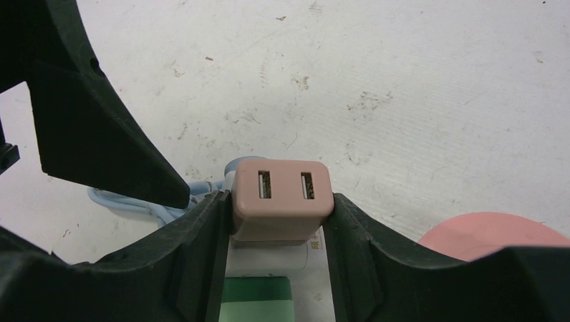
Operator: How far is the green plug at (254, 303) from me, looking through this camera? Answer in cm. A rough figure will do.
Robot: 16
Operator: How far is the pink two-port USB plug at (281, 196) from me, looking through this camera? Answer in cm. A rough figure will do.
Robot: 12
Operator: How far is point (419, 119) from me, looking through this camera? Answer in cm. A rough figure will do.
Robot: 24
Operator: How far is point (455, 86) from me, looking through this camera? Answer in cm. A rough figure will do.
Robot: 25
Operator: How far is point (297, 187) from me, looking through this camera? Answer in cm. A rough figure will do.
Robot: 13
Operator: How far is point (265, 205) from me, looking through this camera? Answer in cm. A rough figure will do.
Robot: 12
